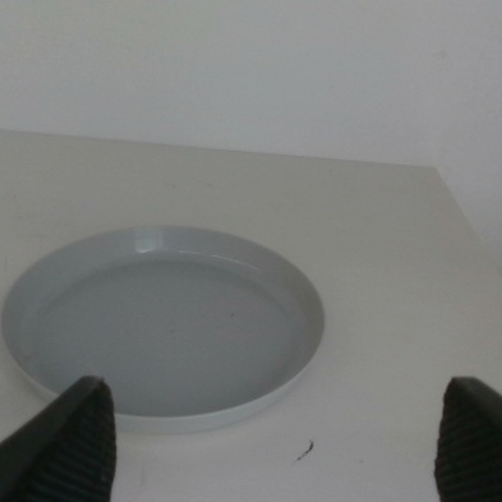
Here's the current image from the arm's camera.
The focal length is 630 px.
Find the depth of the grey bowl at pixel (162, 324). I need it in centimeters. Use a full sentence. The estimated depth of the grey bowl from the camera is 39.2 centimetres.
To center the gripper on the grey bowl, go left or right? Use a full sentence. From the hand's current position, the grey bowl is to the left.
